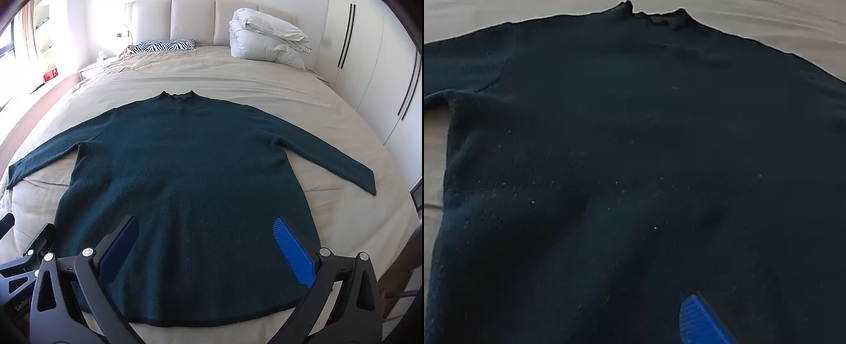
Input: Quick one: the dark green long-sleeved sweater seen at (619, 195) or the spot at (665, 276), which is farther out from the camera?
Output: the dark green long-sleeved sweater seen at (619, 195)
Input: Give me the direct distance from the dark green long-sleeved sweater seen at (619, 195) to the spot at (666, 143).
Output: 0.080 m
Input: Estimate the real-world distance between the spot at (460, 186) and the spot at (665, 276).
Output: 0.161 m
